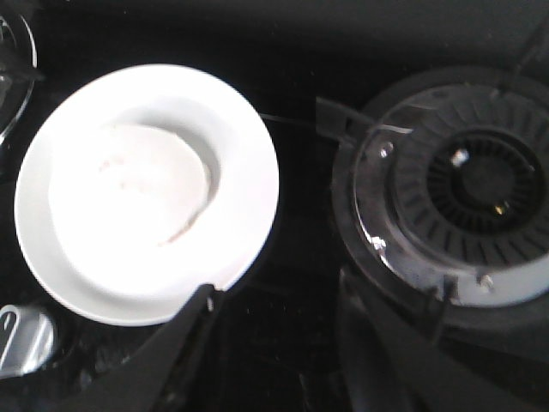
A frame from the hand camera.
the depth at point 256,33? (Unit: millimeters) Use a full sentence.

The camera sees point 256,33 at a depth of 337 mm.

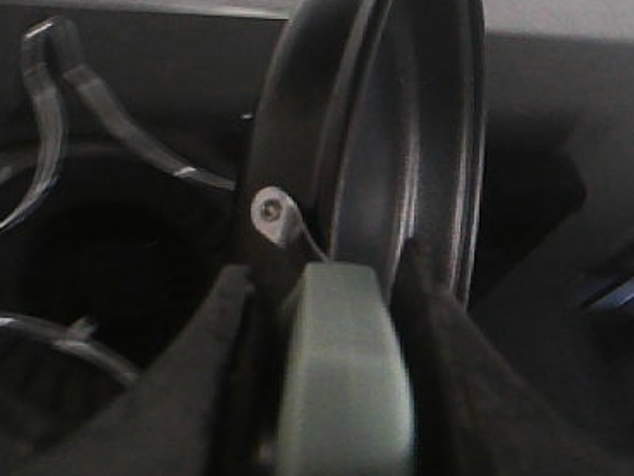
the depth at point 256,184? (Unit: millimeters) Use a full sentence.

The camera sees point 256,184 at a depth of 146 mm.

